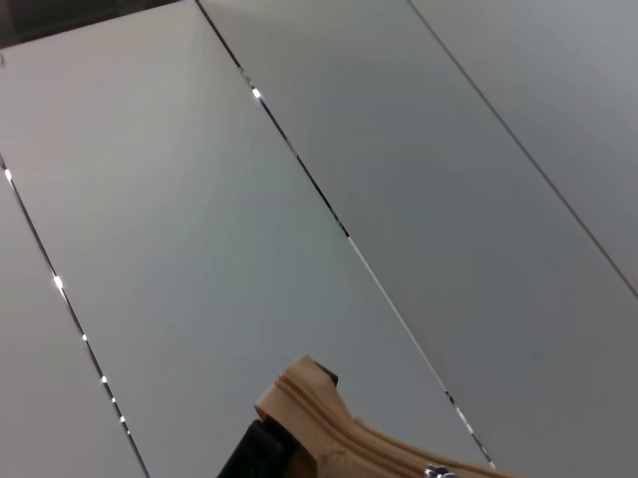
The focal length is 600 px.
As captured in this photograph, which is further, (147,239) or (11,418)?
(147,239)

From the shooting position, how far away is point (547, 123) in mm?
1013

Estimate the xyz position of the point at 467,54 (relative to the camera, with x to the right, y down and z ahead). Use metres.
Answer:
(0.247, -0.327, 1.065)

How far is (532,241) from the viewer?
942mm

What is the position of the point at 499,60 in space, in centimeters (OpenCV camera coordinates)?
(30.0, -31.1, 104.7)

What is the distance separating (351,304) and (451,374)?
0.175 metres

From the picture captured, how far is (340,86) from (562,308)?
49.6 cm

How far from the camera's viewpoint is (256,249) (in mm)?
912

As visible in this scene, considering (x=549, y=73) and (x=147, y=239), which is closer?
(x=147, y=239)

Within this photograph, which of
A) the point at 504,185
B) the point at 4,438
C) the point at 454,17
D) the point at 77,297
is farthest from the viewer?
the point at 454,17

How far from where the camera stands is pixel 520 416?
2.770 ft

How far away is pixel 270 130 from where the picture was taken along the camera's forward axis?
1.002 meters

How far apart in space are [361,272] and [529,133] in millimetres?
380

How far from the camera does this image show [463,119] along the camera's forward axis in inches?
39.81

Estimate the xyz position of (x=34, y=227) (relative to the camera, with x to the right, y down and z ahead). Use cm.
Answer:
(-41.0, -1.8, 85.7)

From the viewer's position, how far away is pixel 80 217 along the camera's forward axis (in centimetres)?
87.7

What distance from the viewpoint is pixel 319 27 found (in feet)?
3.420

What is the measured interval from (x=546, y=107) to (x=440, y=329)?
1.406 feet

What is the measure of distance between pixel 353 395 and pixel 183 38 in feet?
2.174

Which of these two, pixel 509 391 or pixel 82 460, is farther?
pixel 509 391

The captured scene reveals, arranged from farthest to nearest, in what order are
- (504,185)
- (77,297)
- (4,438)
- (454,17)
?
(454,17)
(504,185)
(77,297)
(4,438)

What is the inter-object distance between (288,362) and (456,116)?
1.623 feet

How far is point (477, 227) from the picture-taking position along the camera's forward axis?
934mm
